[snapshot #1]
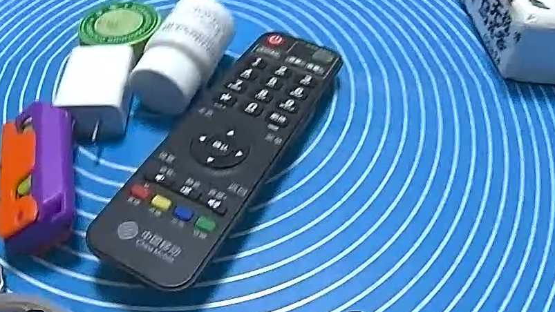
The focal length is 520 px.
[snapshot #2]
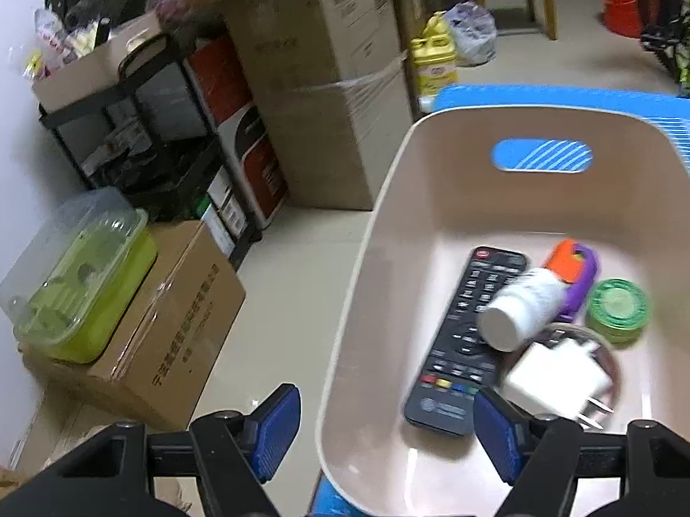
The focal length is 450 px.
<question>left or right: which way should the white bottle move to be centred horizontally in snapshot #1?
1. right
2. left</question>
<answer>1. right</answer>
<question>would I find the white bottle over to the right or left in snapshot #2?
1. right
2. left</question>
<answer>1. right</answer>
